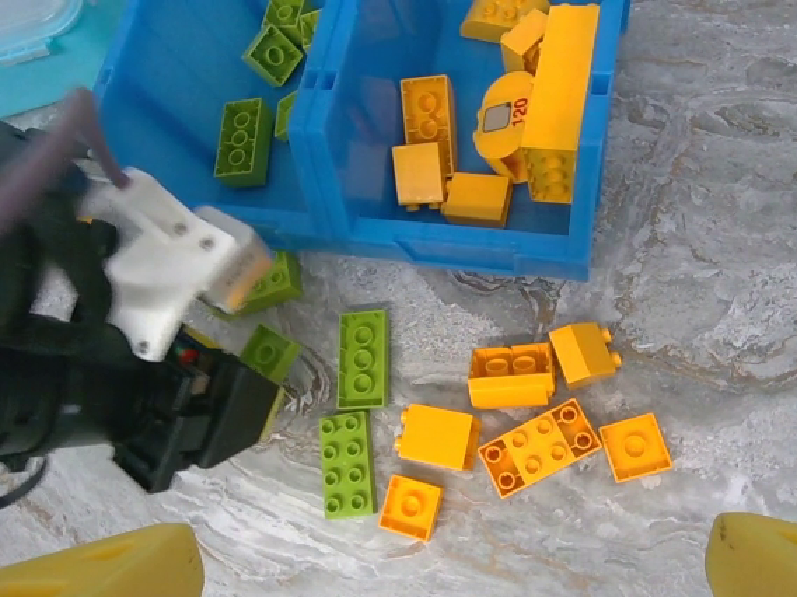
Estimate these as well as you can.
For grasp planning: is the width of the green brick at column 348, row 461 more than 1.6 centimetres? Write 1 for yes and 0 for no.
1

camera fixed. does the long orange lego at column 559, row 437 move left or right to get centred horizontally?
Left.

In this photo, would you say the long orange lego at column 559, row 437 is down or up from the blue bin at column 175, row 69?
Down.

